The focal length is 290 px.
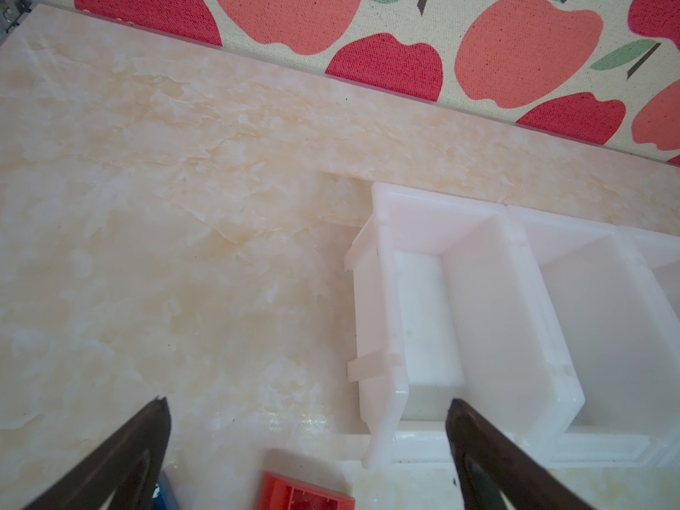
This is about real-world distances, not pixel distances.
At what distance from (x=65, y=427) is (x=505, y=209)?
0.35 m

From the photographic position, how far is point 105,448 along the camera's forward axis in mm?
65

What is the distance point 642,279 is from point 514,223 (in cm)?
11.9

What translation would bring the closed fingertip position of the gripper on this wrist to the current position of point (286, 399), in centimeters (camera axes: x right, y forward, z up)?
(-2.9, 12.0, -5.3)

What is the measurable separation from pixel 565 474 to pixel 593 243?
0.627 ft

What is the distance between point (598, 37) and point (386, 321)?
504 millimetres

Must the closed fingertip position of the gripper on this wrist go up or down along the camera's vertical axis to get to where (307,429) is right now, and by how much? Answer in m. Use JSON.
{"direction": "down", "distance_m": 0.071}

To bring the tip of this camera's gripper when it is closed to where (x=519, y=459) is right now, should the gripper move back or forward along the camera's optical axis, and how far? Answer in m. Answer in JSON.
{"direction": "back", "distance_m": 0.021}

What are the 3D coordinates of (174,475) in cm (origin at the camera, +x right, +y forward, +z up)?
(-10.7, 17.5, -13.3)

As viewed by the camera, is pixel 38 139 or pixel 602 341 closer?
pixel 38 139

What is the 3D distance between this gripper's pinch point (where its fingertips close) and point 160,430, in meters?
0.04

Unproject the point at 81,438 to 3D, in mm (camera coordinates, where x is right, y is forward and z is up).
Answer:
(-164, 164, -109)

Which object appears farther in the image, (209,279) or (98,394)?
(209,279)

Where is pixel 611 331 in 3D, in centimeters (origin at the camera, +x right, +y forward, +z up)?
(23.6, 28.2, -6.2)

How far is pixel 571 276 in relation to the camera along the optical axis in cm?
31.6

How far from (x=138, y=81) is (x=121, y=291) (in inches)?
9.14

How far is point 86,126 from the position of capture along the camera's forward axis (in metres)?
0.25

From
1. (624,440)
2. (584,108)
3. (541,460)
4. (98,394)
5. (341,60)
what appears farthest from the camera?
(584,108)

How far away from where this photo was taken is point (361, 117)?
0.38m

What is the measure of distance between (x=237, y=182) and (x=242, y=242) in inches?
2.51

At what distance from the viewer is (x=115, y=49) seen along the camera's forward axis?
30.0 centimetres

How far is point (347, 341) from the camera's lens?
9.76 inches

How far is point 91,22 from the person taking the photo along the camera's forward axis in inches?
12.05

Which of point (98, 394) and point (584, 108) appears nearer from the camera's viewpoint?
point (98, 394)

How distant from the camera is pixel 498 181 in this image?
0.41 metres

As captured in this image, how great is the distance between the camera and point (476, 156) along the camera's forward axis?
1.368 feet

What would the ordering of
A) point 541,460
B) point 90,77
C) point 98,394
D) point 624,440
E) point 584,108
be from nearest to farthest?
point 98,394 < point 541,460 < point 624,440 < point 90,77 < point 584,108
